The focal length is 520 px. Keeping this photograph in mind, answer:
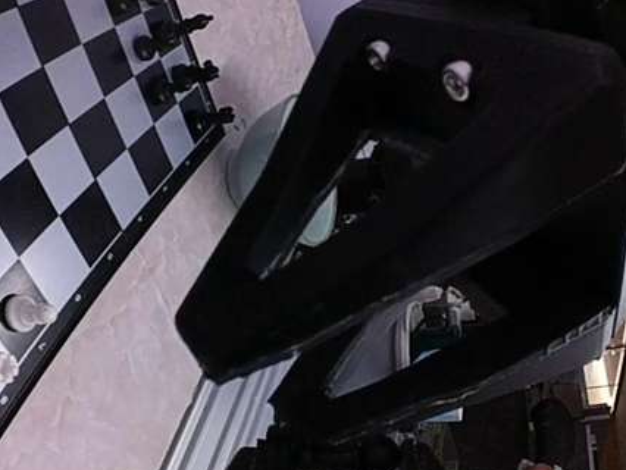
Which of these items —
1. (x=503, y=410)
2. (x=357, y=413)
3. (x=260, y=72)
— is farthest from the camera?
(x=503, y=410)

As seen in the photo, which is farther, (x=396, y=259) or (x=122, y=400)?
(x=122, y=400)

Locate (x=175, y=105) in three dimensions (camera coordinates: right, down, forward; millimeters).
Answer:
(-88, -83, 318)

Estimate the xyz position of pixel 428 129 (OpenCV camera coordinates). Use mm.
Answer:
(24, -22, 104)

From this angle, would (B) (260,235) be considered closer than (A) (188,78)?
Yes

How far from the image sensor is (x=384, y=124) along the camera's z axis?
0.113 meters

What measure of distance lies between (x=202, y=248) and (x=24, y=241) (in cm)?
16.8

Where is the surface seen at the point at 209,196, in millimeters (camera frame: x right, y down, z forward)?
(-77, -28, 380)

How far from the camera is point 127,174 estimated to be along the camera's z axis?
0.270 m

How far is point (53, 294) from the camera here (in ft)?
0.702

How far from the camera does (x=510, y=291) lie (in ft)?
0.368

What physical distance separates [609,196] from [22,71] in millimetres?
229

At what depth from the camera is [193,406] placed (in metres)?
0.331

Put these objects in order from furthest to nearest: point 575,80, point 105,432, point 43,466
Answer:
point 105,432, point 43,466, point 575,80

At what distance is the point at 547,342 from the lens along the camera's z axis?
0.101m

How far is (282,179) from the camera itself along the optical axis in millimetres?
105

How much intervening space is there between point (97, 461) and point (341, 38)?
243 millimetres

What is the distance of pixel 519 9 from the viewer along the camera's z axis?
0.280 feet

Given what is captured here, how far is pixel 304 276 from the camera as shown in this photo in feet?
0.286

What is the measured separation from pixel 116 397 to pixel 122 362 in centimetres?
2.1

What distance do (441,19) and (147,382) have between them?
269mm

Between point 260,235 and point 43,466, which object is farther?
point 43,466

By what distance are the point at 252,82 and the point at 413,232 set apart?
0.413 meters
